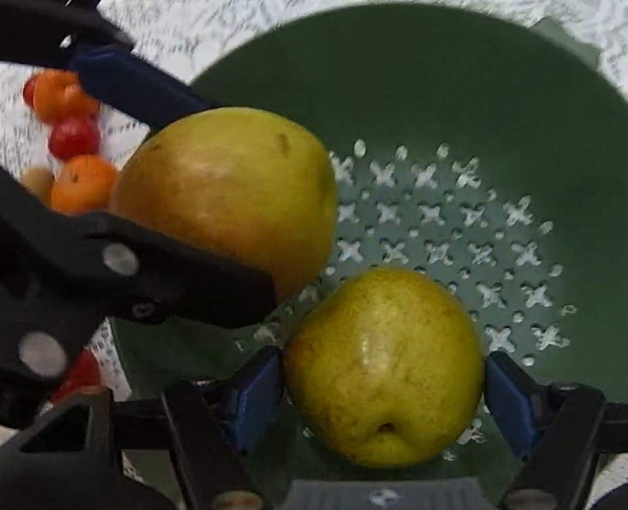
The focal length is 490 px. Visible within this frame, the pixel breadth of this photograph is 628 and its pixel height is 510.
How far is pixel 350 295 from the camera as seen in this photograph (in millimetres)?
134

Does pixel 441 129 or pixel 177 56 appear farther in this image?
pixel 177 56

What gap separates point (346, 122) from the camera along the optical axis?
9.39 inches

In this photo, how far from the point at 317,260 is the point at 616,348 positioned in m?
0.108

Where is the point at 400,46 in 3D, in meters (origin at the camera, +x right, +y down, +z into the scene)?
(0.036, -0.091, 0.204)

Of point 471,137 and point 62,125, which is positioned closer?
point 471,137

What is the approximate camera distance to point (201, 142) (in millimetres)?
126

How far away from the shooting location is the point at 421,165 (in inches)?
9.73

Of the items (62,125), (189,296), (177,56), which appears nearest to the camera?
(189,296)

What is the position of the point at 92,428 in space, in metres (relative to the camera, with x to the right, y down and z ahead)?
(-0.038, 0.029, 0.076)

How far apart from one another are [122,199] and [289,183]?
0.162 feet

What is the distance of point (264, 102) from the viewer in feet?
0.696

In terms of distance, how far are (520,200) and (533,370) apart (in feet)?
0.271

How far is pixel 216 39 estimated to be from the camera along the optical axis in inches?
12.58

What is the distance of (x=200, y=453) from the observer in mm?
72

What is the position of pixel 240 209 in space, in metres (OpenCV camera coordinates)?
(-0.018, -0.011, 0.123)

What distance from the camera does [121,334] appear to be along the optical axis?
153mm

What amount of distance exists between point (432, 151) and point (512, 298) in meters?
0.083

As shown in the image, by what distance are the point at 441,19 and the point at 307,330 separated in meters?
0.141

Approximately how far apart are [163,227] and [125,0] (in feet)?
1.120

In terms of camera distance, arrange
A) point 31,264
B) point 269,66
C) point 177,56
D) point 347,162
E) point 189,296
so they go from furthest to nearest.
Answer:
point 177,56 > point 347,162 > point 269,66 > point 189,296 > point 31,264

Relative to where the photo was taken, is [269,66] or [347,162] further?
[347,162]

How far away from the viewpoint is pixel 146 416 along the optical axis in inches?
3.53
